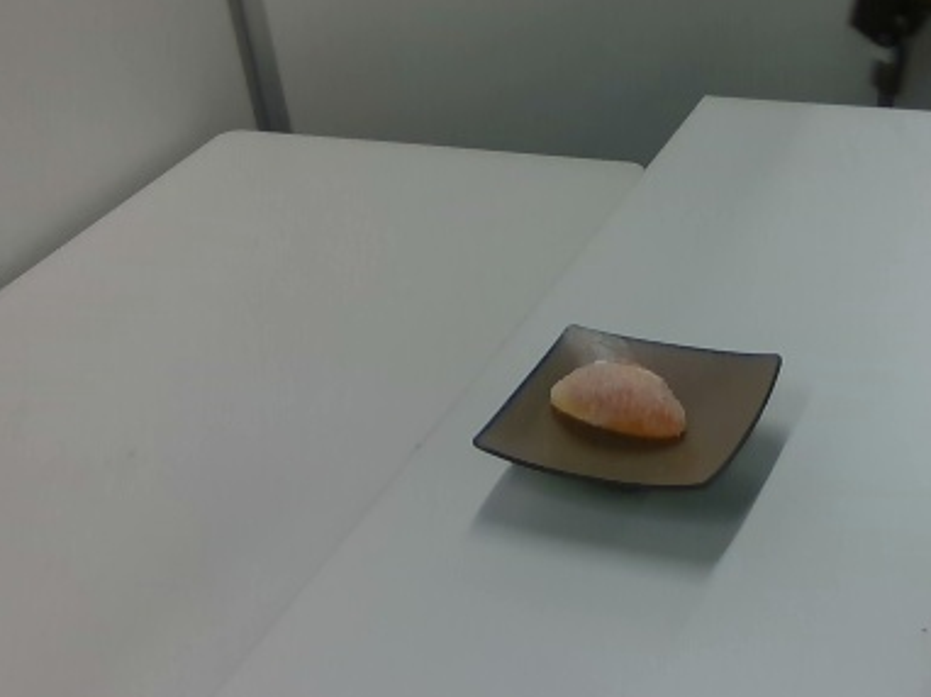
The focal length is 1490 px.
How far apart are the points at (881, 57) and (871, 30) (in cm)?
3.1
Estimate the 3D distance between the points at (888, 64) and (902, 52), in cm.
1.2
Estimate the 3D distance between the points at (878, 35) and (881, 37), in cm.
0.3
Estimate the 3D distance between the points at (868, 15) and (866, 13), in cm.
0.2
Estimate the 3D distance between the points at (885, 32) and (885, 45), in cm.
2.0
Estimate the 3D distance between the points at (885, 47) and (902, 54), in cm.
1.2
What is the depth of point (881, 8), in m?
0.913
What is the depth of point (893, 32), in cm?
93.7
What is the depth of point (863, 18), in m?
0.932
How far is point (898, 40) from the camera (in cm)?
93.6
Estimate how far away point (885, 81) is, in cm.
96.5
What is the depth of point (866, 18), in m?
0.932
